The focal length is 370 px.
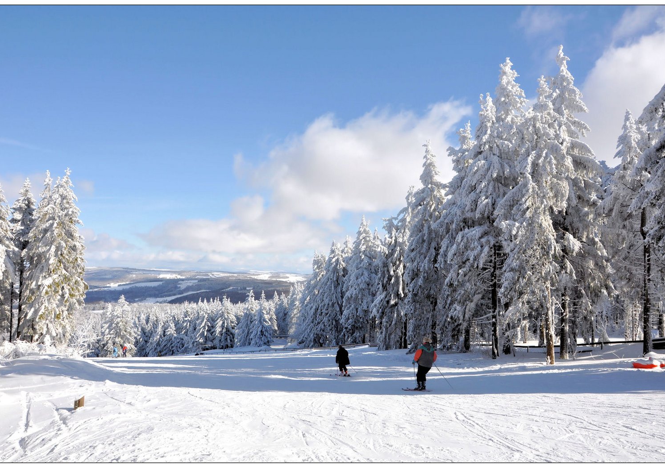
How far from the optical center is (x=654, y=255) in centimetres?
1803

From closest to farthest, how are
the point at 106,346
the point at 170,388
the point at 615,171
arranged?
the point at 170,388 < the point at 615,171 < the point at 106,346

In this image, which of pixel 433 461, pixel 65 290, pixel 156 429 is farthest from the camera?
pixel 65 290

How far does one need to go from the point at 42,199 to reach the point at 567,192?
34992 millimetres

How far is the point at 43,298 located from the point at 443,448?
1182 inches

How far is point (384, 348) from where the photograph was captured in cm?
2986

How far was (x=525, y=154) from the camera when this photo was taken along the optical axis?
733 inches

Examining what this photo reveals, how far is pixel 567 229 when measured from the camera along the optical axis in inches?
778

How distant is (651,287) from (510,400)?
1396cm

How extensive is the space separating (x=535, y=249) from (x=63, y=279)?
31.3 metres

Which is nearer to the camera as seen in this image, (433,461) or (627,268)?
(433,461)

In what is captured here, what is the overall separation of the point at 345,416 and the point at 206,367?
1600cm

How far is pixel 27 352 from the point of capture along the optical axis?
19298 mm

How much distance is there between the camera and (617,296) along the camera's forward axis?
26824 millimetres

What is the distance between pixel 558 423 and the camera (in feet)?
24.3

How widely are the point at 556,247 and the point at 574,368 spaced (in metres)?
5.15

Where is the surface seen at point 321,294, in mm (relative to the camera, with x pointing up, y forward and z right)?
(-7358, 44087, -1288)

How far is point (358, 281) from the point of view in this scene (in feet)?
125

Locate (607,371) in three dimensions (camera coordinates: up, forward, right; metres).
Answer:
(-4.75, 12.87, 9.41)

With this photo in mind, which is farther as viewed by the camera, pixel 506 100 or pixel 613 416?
pixel 506 100

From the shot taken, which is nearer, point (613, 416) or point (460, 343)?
point (613, 416)

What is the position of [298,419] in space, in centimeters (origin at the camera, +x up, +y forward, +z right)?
(-415, 827, -75)

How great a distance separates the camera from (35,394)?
1117cm
